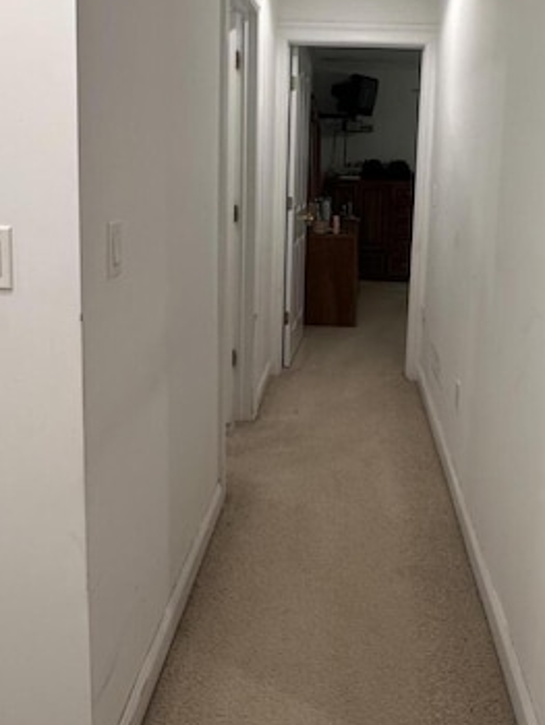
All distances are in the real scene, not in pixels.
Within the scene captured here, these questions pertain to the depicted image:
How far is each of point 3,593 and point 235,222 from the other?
2003 mm

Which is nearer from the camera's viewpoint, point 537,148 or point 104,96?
point 104,96

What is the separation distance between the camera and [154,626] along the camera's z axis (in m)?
1.97

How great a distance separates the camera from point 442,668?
6.60 feet

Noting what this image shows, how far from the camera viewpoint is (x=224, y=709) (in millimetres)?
1901

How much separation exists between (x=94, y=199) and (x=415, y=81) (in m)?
7.00

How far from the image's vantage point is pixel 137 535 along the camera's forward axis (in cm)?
177

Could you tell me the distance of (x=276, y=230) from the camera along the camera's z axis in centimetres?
408

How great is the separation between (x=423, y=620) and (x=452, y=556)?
39 cm

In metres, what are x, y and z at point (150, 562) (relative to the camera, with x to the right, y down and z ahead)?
(-0.30, 0.48, 1.90)

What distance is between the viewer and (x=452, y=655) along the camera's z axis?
2.06 metres

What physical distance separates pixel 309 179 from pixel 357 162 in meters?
1.93

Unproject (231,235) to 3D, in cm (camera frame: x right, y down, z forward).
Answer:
(-17, -59, 296)

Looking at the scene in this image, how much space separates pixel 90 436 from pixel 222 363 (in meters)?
1.37

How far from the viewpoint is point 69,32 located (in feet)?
3.78

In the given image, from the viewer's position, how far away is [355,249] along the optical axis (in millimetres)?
5467

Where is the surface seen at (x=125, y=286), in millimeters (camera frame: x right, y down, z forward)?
(-316, -187, 1540)

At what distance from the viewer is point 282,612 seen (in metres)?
2.26

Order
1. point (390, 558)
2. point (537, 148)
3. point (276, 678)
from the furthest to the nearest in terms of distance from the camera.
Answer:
point (390, 558)
point (276, 678)
point (537, 148)

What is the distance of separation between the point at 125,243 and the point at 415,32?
3030mm

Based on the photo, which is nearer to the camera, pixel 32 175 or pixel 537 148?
pixel 32 175

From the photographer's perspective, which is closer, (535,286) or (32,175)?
(32,175)

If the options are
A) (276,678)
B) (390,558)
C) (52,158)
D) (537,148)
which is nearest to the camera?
(52,158)
